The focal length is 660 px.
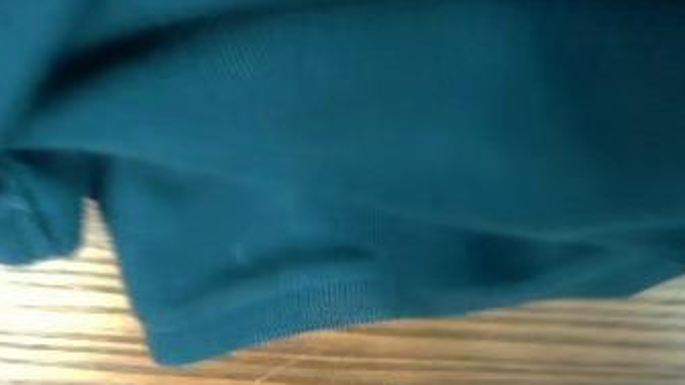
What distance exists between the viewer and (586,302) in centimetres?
20.9

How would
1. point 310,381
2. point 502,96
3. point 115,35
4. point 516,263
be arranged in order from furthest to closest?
point 310,381 > point 516,263 > point 502,96 > point 115,35

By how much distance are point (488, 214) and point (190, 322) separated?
87 millimetres

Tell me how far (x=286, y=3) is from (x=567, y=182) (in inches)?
2.90

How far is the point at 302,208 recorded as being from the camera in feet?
0.56

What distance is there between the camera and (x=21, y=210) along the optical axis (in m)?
0.14

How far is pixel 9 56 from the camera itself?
10.8cm

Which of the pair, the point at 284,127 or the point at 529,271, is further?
the point at 529,271

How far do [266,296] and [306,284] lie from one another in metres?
0.01

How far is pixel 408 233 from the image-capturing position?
17.6cm

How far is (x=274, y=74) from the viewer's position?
0.426 feet

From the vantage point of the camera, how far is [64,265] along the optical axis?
18.1 cm

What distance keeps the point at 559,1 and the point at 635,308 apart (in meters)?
0.12

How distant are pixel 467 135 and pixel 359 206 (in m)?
0.03

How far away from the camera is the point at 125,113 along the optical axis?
0.13m

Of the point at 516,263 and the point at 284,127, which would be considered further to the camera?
the point at 516,263

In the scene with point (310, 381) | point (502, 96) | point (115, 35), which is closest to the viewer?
point (115, 35)

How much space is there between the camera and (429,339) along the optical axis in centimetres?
20.9

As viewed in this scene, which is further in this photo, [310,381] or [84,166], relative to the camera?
[310,381]

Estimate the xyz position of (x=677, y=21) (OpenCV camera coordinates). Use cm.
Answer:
(6.8, -3.5, 14.3)

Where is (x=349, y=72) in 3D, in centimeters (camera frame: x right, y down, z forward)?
(0.1, -2.4, 13.4)

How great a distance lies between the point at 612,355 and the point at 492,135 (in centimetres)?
11.2

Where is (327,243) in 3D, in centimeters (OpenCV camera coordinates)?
(-0.5, 1.4, 18.0)
